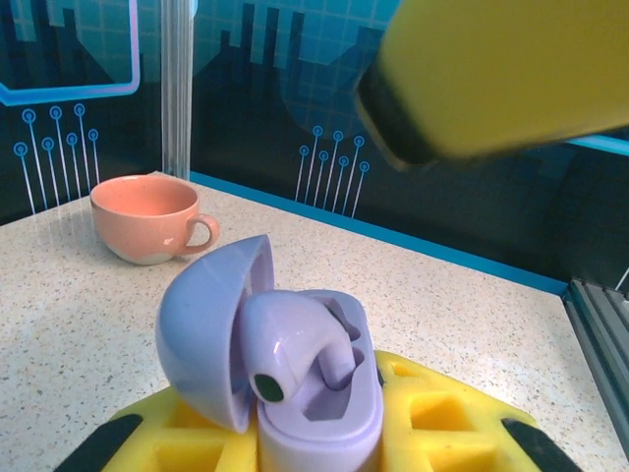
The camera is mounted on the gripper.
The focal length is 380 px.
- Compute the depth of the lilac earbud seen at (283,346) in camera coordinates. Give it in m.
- 0.054 metres
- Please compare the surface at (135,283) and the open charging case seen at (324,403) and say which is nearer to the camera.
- the open charging case seen at (324,403)
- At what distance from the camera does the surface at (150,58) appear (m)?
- 0.633 metres
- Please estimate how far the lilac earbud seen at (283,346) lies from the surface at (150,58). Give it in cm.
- 71.0 centimetres
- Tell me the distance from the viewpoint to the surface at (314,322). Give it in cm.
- 6.0 centimetres
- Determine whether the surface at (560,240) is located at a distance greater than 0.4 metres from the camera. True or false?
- true
